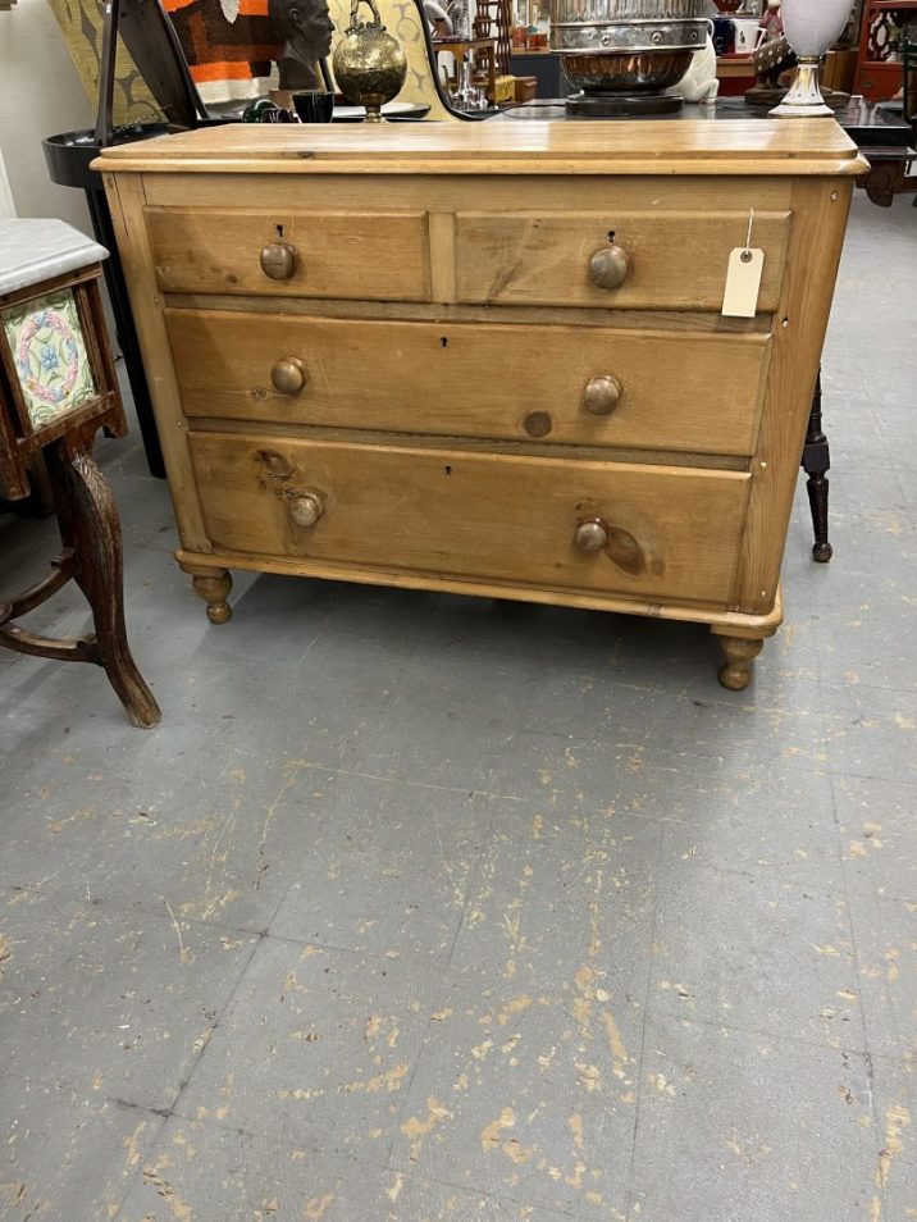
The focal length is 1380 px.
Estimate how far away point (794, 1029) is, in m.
1.719
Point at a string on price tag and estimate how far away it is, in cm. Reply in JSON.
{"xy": [743, 278], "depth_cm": 187.2}
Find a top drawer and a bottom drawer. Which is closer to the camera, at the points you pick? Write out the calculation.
Top drawer: at (643, 241), depth ~ 188.3 cm
Bottom drawer: at (474, 514), depth ~ 216.5 cm
Depths: 188.3 < 216.5
Closer to the camera: top drawer
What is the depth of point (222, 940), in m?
1.837
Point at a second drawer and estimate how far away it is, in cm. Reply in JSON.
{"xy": [474, 382], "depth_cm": 205.0}
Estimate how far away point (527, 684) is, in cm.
227.9
